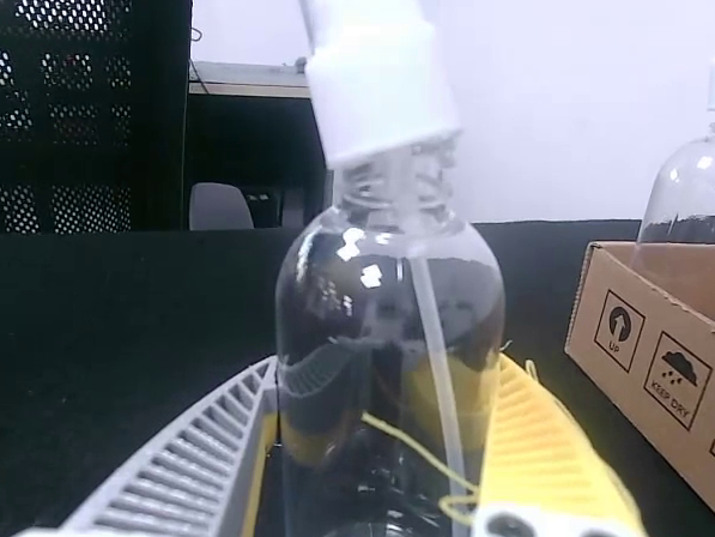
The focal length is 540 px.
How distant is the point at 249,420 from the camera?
0.336 feet

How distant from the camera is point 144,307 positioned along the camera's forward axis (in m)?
0.29

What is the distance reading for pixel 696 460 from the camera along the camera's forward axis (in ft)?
0.59

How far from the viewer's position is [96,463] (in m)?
0.19

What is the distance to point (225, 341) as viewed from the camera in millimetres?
269

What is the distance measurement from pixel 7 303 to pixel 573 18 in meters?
0.81

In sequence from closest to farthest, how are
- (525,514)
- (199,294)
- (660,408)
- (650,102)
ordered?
(525,514) → (660,408) → (199,294) → (650,102)

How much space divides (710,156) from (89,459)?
0.24m

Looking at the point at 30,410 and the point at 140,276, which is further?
the point at 140,276

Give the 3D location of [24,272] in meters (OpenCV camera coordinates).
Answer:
(-0.192, 0.002, 0.312)

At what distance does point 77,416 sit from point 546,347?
8.41 inches

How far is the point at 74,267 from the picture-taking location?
324 mm

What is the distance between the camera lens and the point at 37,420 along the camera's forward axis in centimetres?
20.8

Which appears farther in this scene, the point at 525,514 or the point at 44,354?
the point at 44,354

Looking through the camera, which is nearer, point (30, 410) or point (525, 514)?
point (525, 514)

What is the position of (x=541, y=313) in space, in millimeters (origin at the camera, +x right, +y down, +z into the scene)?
(103, 25, 305)

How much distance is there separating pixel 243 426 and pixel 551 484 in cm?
5.4

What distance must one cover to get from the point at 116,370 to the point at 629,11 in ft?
2.49

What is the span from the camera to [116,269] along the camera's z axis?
12.86 inches

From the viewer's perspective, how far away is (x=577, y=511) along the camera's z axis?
0.08m

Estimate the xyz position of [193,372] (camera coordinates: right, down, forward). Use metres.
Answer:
(-0.074, 0.047, 0.244)

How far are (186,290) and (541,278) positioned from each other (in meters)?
0.22

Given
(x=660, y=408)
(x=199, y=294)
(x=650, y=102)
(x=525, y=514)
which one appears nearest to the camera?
(x=525, y=514)
